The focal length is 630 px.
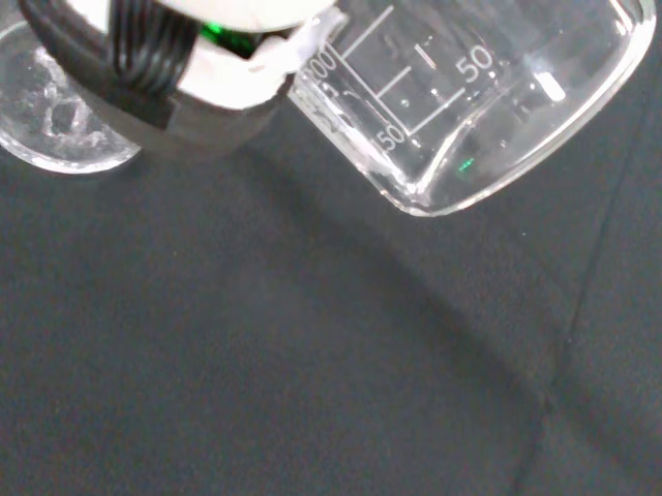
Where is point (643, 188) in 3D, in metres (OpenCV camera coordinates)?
(0.203, -0.040, 0.418)

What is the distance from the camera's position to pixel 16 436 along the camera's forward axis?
0.649 ft

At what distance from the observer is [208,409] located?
0.231m

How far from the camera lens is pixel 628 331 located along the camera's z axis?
37.1 centimetres

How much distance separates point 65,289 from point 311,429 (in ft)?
0.347

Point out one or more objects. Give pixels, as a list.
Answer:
- held beaker (486, 93)

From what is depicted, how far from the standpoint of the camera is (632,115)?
1.423ft

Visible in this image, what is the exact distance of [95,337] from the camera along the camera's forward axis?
217 mm

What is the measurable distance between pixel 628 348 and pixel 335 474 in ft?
0.679

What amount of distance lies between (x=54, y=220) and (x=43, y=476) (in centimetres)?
8.4

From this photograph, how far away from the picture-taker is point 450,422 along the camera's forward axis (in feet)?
0.940

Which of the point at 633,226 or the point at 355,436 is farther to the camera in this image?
the point at 633,226

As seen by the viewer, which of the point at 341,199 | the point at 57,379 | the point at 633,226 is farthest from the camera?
the point at 633,226

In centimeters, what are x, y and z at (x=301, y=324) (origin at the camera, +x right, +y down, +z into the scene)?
(-1.3, 3.1, 26.0)

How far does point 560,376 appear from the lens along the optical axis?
33.1cm

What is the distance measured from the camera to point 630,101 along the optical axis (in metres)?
0.437

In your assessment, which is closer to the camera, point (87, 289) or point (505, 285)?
point (87, 289)
